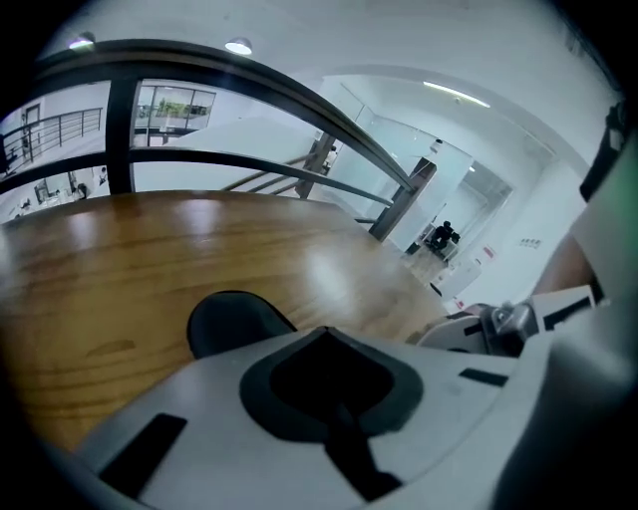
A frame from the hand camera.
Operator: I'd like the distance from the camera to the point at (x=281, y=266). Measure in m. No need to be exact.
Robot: 0.20 metres.
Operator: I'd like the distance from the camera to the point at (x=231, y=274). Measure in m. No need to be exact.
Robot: 0.16 metres.
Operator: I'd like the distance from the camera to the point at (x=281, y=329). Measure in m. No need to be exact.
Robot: 0.11 metres.
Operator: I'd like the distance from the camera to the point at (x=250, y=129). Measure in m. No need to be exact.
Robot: 1.29 metres.
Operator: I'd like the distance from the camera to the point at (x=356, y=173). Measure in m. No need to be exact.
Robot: 3.37 metres.
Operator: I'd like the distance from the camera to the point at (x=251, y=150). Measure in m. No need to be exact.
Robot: 1.45 metres.
